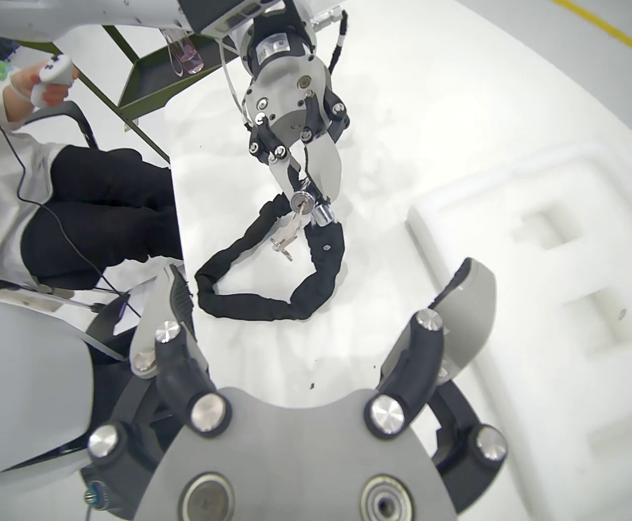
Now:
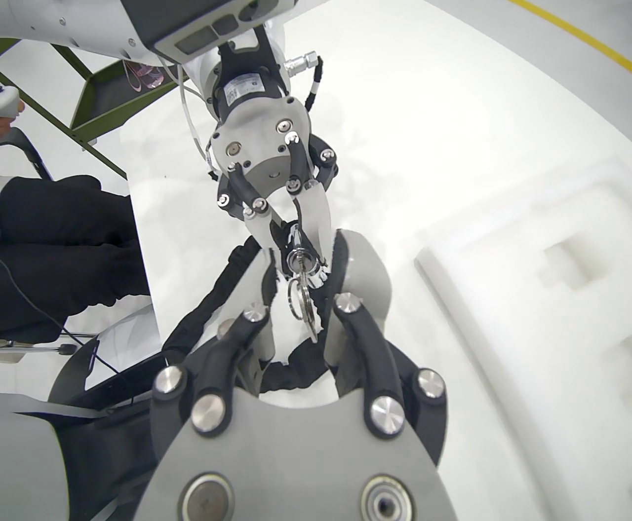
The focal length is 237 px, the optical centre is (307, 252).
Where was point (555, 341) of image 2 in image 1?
[520, 290]
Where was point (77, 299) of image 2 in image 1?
[117, 251]
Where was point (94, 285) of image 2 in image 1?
[131, 241]
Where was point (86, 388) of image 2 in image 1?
[114, 333]
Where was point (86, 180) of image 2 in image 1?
[130, 153]
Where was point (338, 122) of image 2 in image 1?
[353, 103]
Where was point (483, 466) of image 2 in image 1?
hidden
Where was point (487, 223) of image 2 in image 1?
[469, 188]
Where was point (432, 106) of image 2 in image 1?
[439, 90]
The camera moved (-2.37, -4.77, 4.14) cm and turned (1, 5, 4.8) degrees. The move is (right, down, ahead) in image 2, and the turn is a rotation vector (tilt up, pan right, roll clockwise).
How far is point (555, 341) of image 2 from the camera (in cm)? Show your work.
Match in image 1: (520, 290)
Lens distortion: too large to triangulate
Estimated depth ≈ 16.6 cm
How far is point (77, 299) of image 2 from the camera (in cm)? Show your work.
Match in image 1: (117, 251)
Lens distortion: too large to triangulate
Estimated depth ≈ 45.6 cm
